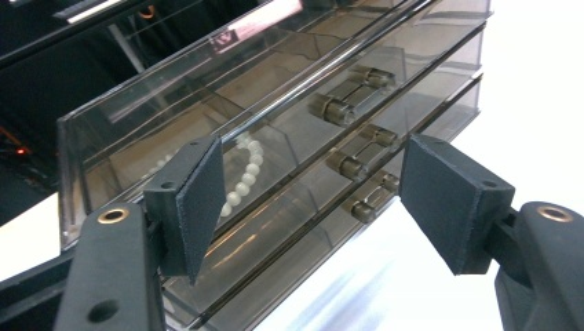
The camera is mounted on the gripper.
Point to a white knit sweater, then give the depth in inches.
I don't see any white knit sweater in this image.
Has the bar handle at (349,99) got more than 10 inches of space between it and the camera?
no
